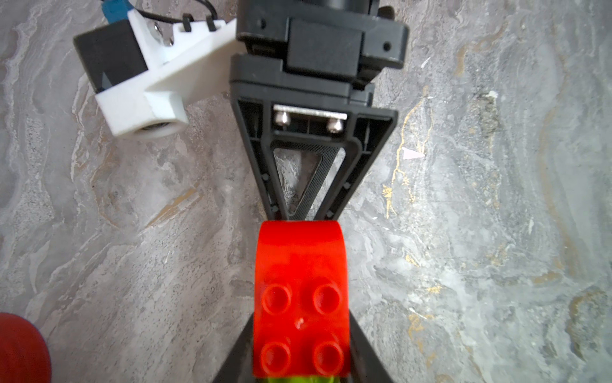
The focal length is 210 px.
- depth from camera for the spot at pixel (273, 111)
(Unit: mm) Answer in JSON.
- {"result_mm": 94}
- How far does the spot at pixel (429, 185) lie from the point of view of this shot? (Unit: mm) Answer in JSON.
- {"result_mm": 181}
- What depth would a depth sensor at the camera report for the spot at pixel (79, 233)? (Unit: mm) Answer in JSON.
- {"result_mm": 173}
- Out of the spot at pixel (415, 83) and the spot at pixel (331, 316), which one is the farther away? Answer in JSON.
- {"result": "spot at pixel (415, 83)"}
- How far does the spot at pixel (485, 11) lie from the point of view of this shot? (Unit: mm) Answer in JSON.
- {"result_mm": 205}
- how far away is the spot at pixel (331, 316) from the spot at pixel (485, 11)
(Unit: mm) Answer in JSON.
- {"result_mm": 294}
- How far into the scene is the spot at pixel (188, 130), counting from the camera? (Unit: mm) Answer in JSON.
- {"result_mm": 185}
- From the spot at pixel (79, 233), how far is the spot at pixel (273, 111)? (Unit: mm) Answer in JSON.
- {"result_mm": 194}
